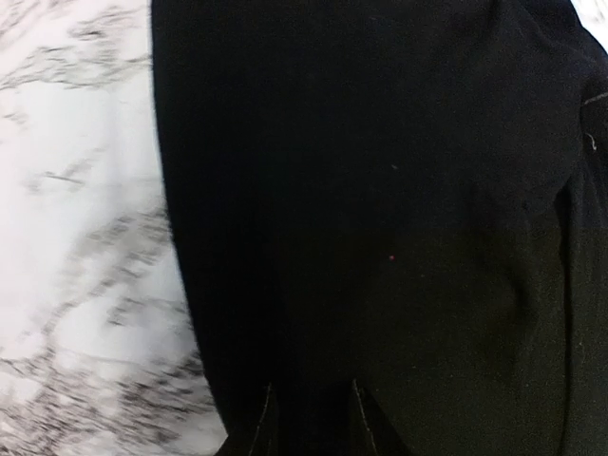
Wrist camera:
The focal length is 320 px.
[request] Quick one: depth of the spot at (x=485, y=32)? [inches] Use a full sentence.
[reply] Seen from the camera, the spot at (x=485, y=32) lies at a depth of 4.8 in.
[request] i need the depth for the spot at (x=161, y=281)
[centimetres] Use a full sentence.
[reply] The distance between the lens and the spot at (x=161, y=281) is 9.3 cm.
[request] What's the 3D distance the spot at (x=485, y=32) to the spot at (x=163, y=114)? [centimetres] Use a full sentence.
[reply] A straight line from the spot at (x=485, y=32) to the spot at (x=163, y=114) would be 15.2 cm long.
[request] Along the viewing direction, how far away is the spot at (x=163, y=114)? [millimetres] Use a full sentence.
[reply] The depth of the spot at (x=163, y=114) is 96 mm.
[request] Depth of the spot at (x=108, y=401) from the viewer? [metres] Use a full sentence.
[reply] The spot at (x=108, y=401) is at a depth of 0.085 m.
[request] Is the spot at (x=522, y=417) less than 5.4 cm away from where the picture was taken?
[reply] no
